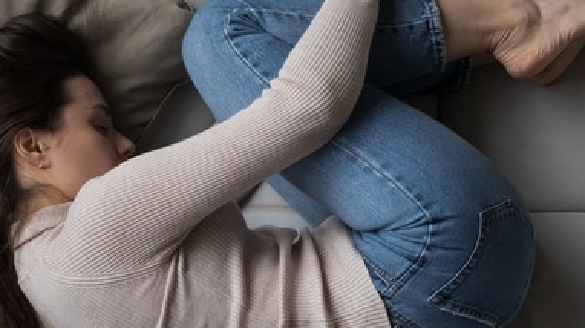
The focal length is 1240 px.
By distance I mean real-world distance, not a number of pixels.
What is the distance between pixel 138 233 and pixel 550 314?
67 cm

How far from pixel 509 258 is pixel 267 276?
0.34 meters

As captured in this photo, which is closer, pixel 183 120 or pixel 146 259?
pixel 146 259

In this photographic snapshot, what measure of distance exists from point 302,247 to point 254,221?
18cm

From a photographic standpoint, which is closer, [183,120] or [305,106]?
[305,106]

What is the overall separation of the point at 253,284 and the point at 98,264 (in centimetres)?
23

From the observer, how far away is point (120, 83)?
196 centimetres

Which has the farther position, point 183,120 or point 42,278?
point 183,120

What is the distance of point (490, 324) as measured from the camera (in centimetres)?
177

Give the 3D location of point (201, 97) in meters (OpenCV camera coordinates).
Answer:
(-0.15, -0.11, 1.99)

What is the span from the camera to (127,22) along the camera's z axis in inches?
77.6

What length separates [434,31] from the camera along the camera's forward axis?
6.18 feet

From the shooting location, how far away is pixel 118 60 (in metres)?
1.96

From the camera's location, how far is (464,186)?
1.71 m

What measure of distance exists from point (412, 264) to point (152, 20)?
59 centimetres

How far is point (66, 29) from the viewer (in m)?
1.93

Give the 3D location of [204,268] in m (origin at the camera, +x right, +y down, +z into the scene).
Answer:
(-0.12, 0.15, 1.72)

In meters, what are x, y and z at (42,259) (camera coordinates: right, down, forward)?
(-0.34, 0.13, 1.68)

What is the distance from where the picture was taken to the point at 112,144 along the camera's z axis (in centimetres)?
183

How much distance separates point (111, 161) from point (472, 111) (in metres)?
0.59

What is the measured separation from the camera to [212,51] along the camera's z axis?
184cm
